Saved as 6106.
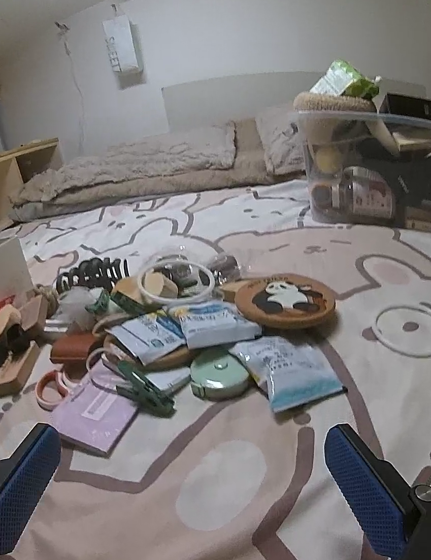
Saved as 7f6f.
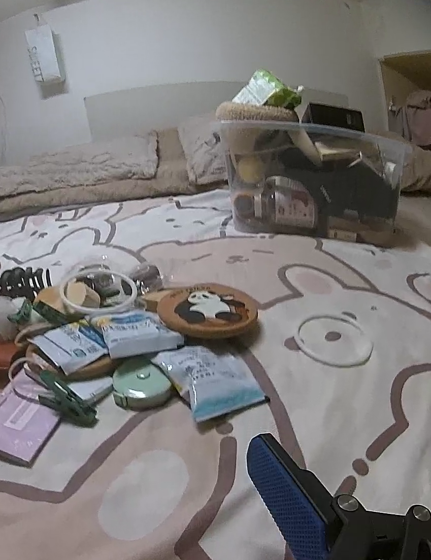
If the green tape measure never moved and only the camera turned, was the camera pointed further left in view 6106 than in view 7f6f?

yes

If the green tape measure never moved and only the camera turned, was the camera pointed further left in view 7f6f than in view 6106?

no

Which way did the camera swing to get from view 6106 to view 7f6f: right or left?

right

